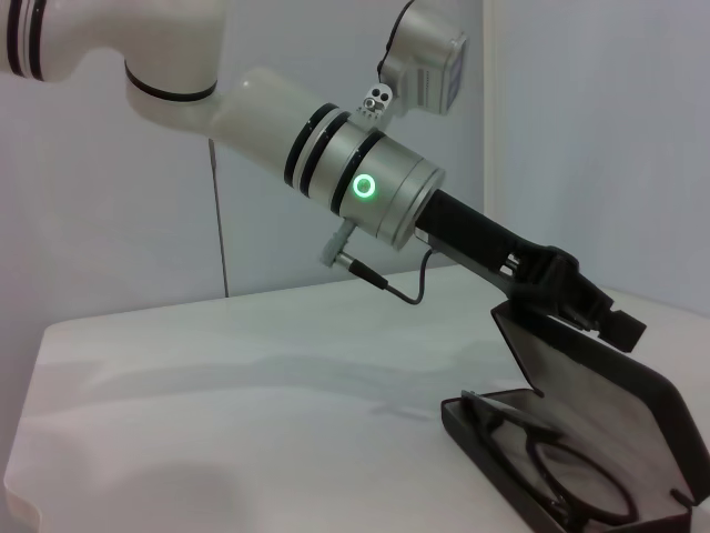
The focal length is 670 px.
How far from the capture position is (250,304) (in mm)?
783

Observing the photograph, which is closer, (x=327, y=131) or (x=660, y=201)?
(x=327, y=131)

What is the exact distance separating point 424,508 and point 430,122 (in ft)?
1.991

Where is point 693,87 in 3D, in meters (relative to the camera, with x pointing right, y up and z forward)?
(0.299, 0.164, 0.613)

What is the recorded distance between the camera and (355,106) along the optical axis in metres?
0.835

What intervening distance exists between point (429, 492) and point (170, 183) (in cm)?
51.1

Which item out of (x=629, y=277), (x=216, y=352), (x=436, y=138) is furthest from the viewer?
(x=436, y=138)

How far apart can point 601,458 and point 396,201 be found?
184 millimetres

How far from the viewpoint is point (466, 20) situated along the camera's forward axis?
0.867m

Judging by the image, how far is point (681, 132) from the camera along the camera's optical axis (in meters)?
0.635

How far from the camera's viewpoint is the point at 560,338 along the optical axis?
15.04 inches

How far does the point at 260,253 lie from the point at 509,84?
38.2cm

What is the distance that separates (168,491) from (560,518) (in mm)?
220

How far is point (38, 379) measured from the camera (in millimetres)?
579

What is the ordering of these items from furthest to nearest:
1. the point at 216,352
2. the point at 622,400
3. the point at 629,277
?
the point at 629,277, the point at 216,352, the point at 622,400

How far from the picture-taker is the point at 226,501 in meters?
0.384

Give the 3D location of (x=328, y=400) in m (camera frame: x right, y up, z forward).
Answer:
(-0.026, -0.101, 0.513)

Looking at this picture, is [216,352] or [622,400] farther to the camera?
[216,352]

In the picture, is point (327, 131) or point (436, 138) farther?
point (436, 138)

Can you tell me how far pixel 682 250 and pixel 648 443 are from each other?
383 mm

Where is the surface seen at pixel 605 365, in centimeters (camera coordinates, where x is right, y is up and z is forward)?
(12.5, -5.0, 35.0)

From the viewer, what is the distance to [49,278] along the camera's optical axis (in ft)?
2.426

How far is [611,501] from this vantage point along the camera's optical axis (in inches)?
13.76
